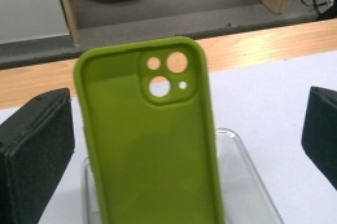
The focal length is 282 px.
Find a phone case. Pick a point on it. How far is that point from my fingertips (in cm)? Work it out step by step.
Where the fingertips would meet: at (182, 103), depth ≈ 11.4 cm
Phone case: at (153, 144), depth ≈ 17.3 cm
Forward = object depth - fingertip depth = 17.3 - 11.4 = 5.9 cm
Right of the fingertips ≈ -1.3 cm
Down from the fingertips ≈ 2.9 cm
Total distance = √(forward² + right² + down²) = √(5.9² + (-1.3)² + 2.9²) = 6.7 cm
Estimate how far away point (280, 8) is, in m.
1.624
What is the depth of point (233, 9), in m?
1.696
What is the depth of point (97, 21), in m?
1.624
